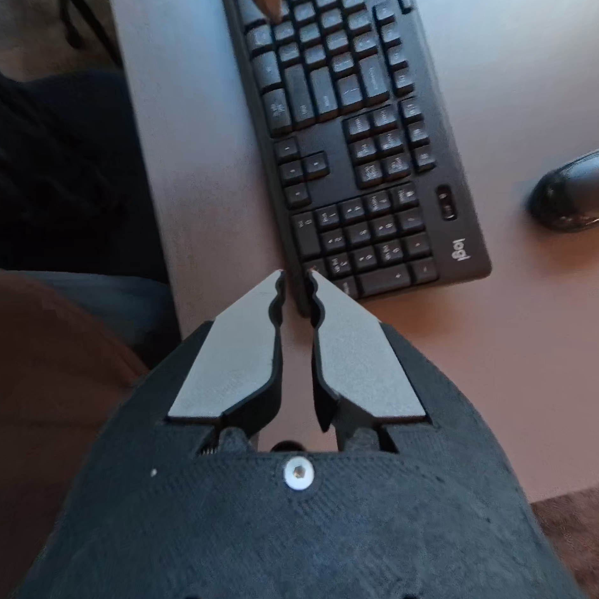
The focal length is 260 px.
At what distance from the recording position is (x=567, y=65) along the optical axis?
0.743 ft

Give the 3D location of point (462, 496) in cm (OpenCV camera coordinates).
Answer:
(3.0, 3.6, 4.8)

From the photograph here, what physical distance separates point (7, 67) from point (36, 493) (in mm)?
1760

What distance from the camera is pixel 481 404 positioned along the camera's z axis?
211mm

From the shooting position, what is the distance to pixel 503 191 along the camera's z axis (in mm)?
221

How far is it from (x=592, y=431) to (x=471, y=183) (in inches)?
8.86

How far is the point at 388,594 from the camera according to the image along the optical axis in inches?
1.48

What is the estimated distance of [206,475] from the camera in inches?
1.95

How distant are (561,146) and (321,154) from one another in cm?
21.2

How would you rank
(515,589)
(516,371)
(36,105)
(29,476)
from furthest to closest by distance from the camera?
(36,105) > (516,371) > (29,476) > (515,589)

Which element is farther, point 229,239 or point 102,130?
point 102,130

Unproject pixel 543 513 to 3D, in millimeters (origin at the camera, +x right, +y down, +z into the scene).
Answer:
(872, 761, 931)

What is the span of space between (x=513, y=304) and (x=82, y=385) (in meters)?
0.349

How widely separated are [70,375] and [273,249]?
180mm

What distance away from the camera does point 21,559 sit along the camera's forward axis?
140mm

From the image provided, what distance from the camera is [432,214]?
0.616 feet

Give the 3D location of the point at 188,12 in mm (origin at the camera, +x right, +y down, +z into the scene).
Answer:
(-102, -264, 231)

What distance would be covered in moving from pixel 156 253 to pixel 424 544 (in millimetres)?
589

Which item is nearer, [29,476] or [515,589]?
[515,589]

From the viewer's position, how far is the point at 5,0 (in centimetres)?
104.8

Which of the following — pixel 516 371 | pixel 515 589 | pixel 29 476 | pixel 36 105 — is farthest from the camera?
pixel 36 105

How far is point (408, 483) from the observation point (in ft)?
0.161

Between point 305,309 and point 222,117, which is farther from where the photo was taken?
point 222,117
